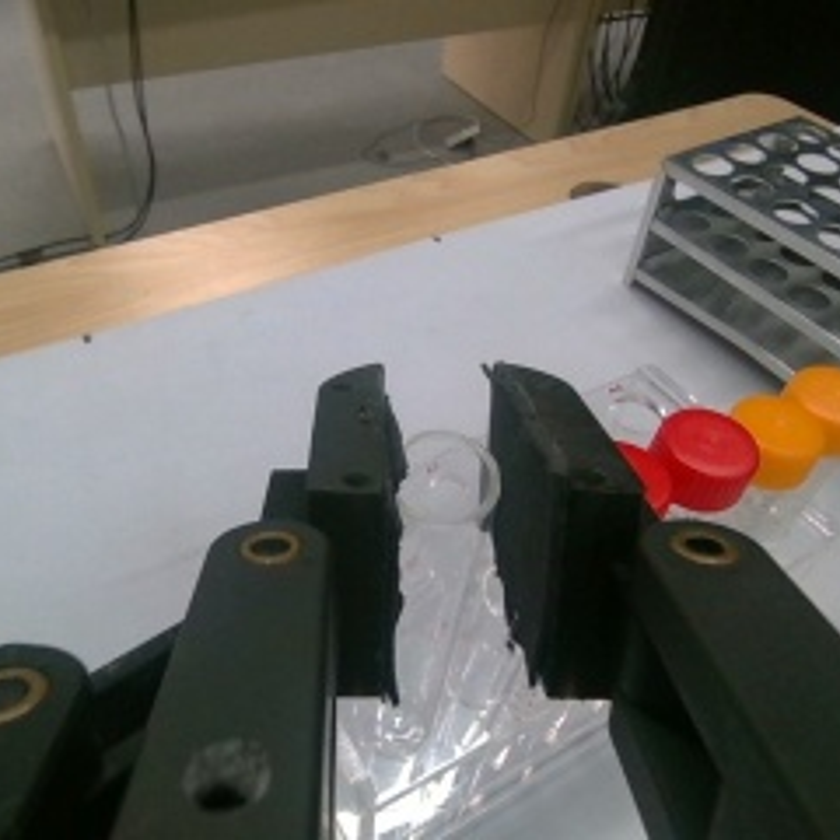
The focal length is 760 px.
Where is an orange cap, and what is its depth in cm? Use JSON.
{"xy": [785, 428], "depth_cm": 16.7}
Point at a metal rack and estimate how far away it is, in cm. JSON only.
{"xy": [831, 257], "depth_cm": 30.6}
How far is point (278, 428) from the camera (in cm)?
33.1
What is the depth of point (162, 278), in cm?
43.8
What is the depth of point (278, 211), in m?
0.491
